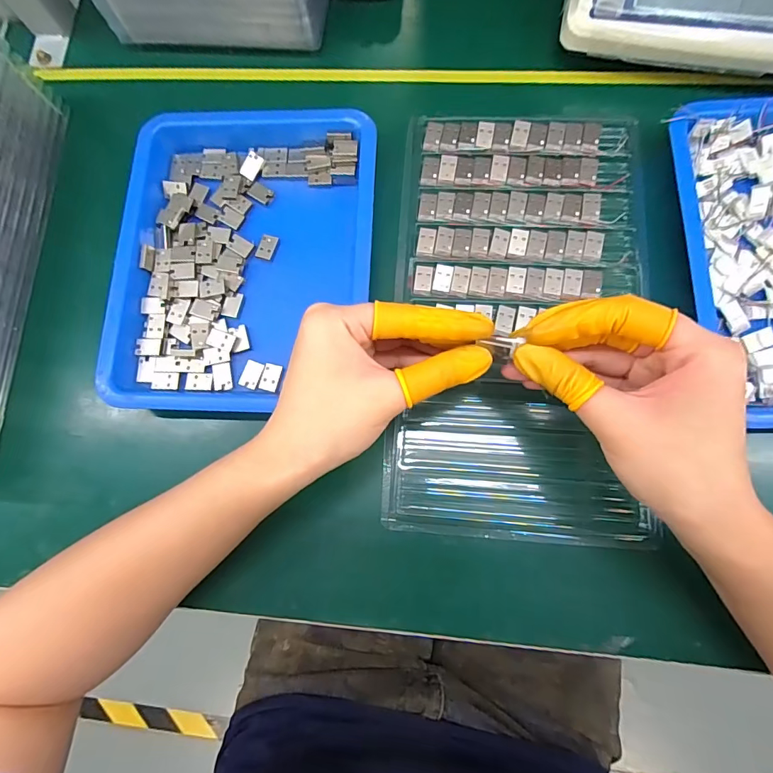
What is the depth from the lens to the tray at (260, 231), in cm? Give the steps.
Edges: (236, 112), (236, 414)
Physical size across the view ~ 20.5 cm
Apparent size = 414 - 112 = 302 px
Focal length ~ 440 px
Distance from the camera = focal length * physical size / apparent size = 440 * 20.5 / 302 = 29.9 cm
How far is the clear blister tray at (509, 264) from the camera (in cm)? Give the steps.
Edges: (522, 117), (520, 540)
Physical size across the view ~ 27.9 cm
Apparent size = sqrt((522 - 520)**2 + (540 - 117)**2) = 423 px
Distance from the camera = focal length * physical size / apparent size = 440 * 27.9 / 423 = 29.0 cm
